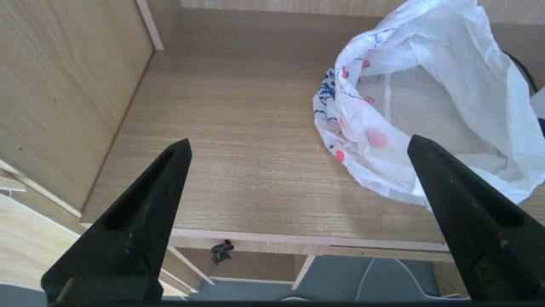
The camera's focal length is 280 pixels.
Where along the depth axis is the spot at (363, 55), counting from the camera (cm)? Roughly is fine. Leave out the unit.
42
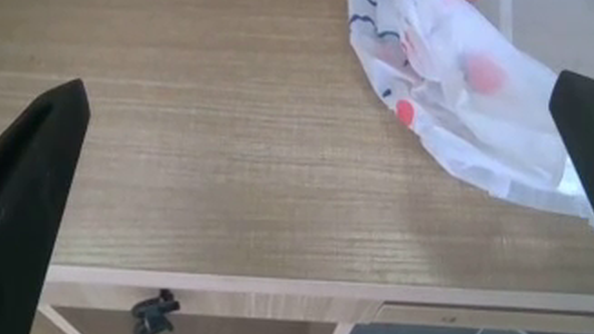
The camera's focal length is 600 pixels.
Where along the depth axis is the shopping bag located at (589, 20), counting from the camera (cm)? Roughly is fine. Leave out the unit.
42
